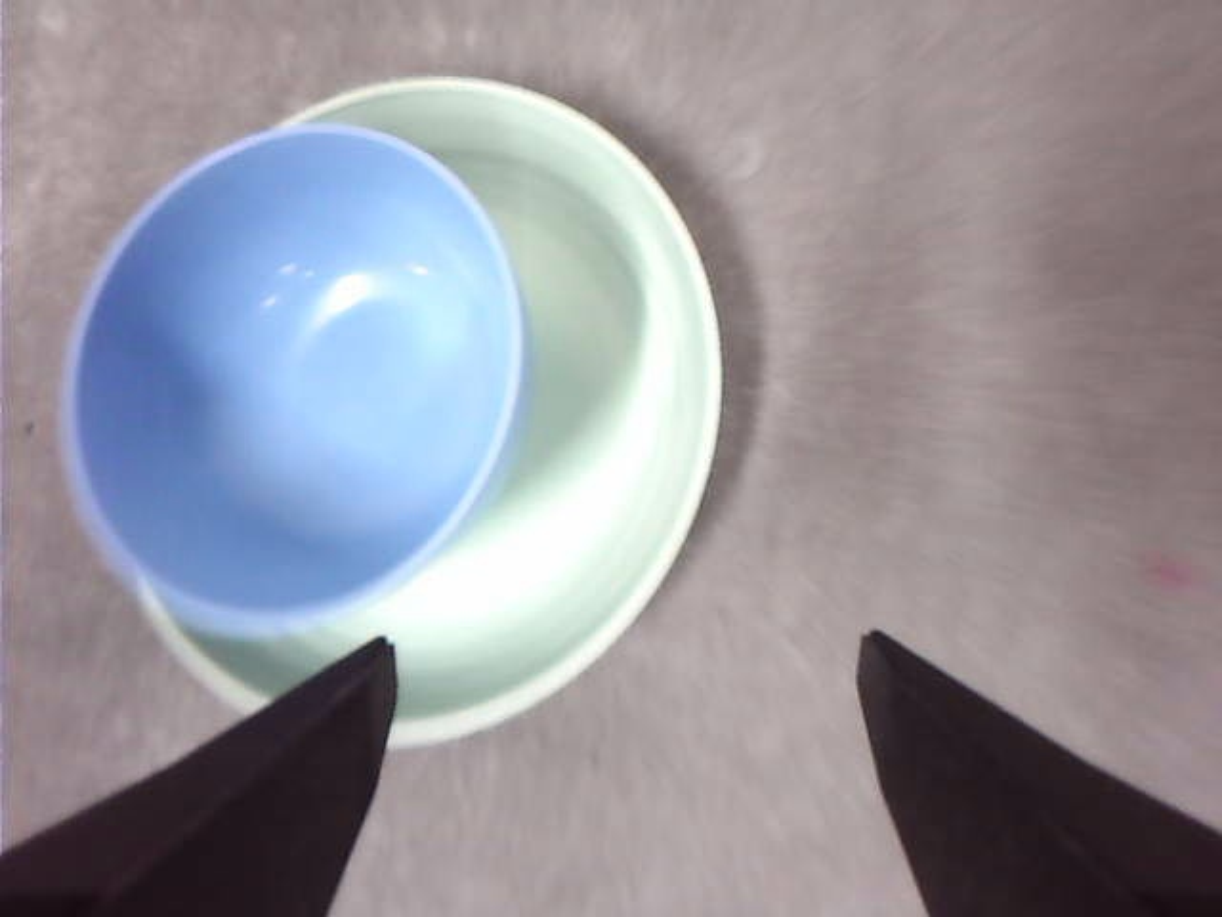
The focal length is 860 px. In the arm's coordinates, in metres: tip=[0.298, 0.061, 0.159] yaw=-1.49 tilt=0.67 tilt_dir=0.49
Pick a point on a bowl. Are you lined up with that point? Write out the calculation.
Bowl: at (287, 373)
Spot straight below the gripper: (760, 663)
Gap right in the picture ~ -0.155 m
Gap up in the picture ~ 0.093 m
Picture right, in the arm's axes = (cos(yaw), sin(yaw)) = (cos(-1.49), sin(-1.49)) = (0.081, -0.997)
Picture up, in the arm's axes = (-sin(yaw), cos(yaw)) = (0.997, 0.081)
Move = gap right * picture right + gap up * picture up = -0.155 * (0.081, -0.997) + 0.093 * (0.997, 0.081) = (0.080, 0.162) m
Target = tip + move = (0.298, 0.061) + (0.080, 0.162) = (0.378, 0.223) m
Distance to move = sqrt(0.080**2 + 0.162**2) = 0.181 m
Lined up (within 0.02 m)? 0.181 >= 0.02, so no
